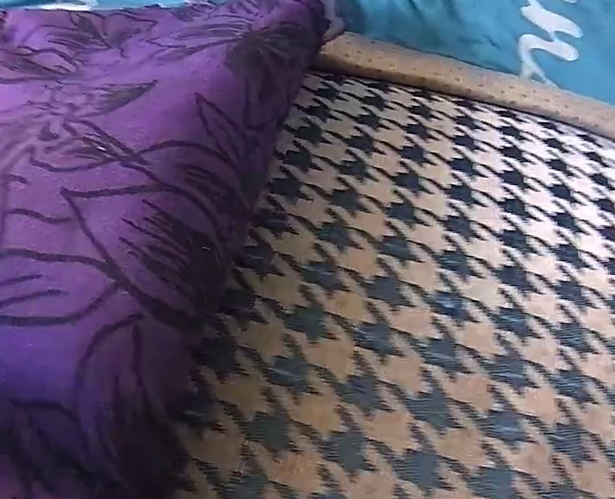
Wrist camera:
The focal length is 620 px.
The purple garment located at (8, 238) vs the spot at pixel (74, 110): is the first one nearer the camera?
Yes.
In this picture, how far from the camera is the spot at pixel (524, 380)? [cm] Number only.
20.3
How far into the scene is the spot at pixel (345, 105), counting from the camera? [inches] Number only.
12.5
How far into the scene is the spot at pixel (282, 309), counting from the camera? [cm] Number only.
21.7
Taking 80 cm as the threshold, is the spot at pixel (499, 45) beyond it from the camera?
No.
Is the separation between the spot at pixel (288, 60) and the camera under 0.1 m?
No.
